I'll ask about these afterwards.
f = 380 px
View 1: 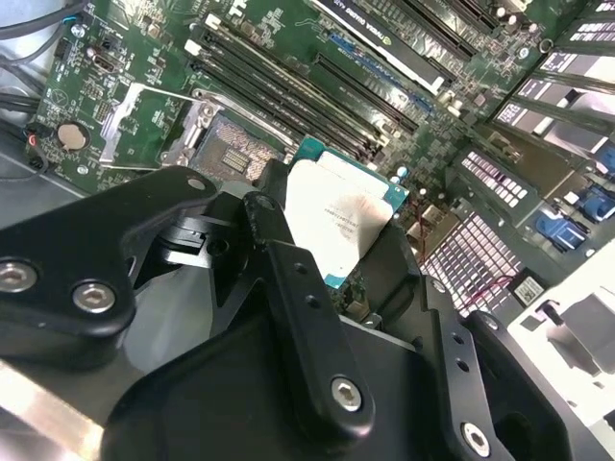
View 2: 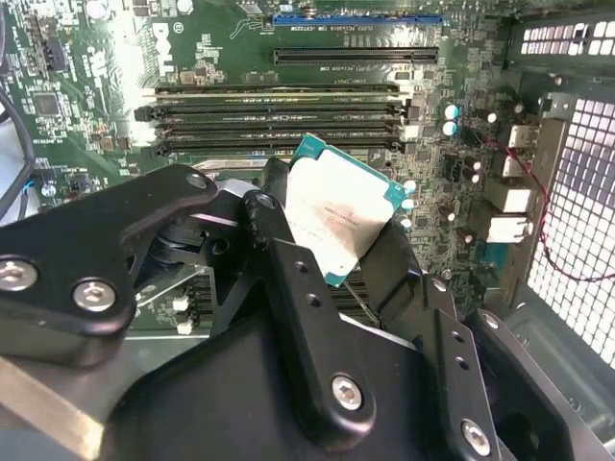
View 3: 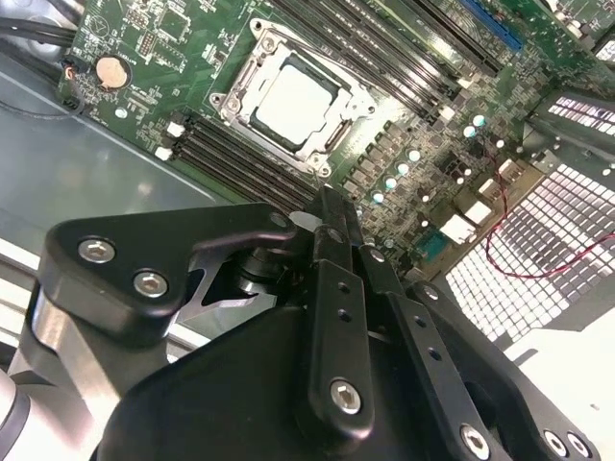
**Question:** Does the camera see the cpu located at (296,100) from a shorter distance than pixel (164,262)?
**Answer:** No

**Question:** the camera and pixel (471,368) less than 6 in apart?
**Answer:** Yes

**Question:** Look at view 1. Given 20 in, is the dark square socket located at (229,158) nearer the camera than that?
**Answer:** Yes

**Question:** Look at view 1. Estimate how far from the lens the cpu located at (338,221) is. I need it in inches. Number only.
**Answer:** 5.8

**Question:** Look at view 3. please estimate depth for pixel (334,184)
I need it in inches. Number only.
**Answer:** 11.8

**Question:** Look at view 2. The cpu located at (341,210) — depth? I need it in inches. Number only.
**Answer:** 5.7

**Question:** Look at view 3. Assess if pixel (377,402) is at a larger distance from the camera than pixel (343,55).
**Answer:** No

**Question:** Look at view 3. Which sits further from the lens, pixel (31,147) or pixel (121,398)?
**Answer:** pixel (31,147)

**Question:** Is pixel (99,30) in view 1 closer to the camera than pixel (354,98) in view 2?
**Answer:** No

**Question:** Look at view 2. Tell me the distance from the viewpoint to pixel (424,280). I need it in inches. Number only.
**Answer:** 4.8

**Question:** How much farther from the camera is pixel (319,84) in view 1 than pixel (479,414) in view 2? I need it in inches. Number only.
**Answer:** 8.0

